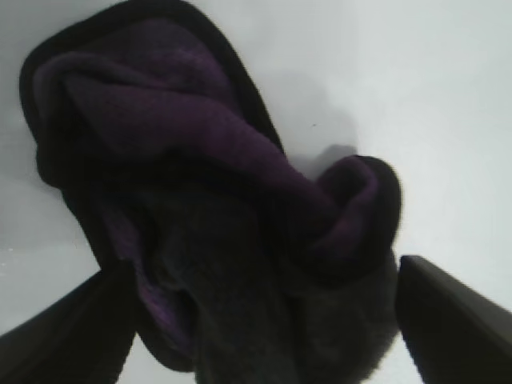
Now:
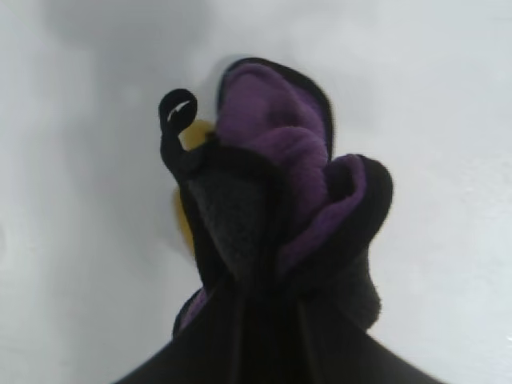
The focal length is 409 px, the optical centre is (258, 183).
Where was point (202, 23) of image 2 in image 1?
out of view
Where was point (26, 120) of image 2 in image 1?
out of view
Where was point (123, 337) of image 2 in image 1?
out of view
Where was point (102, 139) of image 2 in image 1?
out of view
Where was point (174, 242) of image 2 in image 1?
out of view
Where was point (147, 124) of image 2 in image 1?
out of view
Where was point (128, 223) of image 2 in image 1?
out of view
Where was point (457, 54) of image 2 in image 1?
out of view
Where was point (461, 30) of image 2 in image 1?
out of view
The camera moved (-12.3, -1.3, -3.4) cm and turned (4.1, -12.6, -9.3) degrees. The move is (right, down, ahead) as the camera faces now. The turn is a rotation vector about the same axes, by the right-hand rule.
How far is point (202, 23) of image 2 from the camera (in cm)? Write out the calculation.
Match in image 1: out of view, so can't triangulate
Depth by eye ≈ 21.1 cm
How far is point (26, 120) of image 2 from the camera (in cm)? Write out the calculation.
Match in image 1: out of view, so can't triangulate
Depth by eye ≈ 22.9 cm
